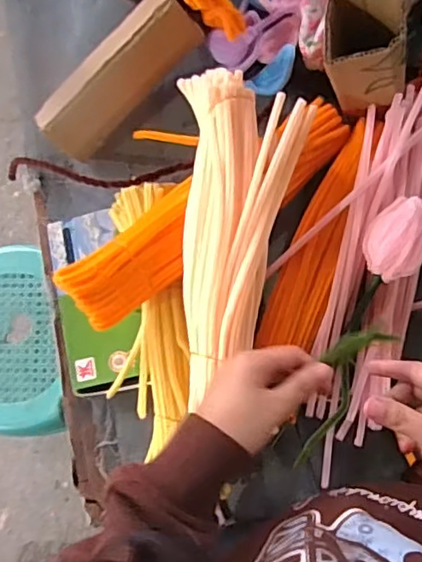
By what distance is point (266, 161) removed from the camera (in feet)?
1.570

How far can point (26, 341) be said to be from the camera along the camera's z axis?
0.969 metres

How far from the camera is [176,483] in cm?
36.4

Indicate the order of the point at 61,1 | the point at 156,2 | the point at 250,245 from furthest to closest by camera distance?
the point at 61,1
the point at 156,2
the point at 250,245

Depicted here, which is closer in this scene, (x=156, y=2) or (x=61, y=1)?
(x=156, y=2)

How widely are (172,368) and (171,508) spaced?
0.586 ft

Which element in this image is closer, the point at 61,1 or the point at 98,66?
the point at 98,66

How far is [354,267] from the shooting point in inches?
20.46

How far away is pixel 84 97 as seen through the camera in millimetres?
587

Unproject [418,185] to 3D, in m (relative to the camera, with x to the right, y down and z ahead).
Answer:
(0.197, -0.090, 0.527)

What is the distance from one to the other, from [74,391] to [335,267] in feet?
0.919

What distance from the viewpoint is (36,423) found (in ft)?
3.035

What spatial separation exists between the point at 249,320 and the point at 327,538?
19.3 centimetres

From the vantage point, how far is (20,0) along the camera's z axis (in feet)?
2.296

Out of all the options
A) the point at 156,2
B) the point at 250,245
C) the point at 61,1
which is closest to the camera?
the point at 250,245

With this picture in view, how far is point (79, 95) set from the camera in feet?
1.913

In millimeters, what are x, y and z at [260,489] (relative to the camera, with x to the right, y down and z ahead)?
(48, 199, 536)

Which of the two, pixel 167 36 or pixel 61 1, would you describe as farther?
pixel 61 1

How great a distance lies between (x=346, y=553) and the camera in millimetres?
336

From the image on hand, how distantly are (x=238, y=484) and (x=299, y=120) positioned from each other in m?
0.337

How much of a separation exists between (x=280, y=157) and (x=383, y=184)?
10.6 centimetres

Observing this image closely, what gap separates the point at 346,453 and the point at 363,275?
0.539 ft

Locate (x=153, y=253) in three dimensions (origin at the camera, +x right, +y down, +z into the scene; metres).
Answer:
(-0.048, -0.023, 0.511)
